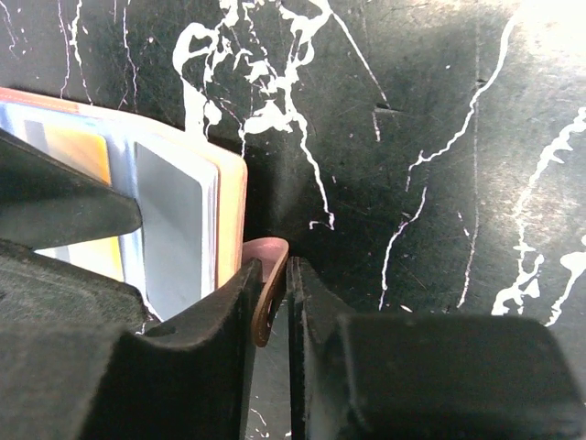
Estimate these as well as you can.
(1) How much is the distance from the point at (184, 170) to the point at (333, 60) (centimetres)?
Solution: Approximately 7.0 cm.
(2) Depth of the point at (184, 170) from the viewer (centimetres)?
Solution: Approximately 14.3 cm.
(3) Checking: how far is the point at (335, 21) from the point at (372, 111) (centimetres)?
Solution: Approximately 3.0 cm.
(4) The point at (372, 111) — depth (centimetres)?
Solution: Approximately 11.8 cm.
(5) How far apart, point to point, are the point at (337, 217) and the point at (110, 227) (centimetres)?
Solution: Approximately 10.1 cm.
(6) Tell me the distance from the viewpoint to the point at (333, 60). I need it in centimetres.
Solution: Approximately 11.6 cm.
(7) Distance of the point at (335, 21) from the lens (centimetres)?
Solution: Approximately 11.1 cm.
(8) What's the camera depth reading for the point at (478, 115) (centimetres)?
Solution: Approximately 10.7 cm.
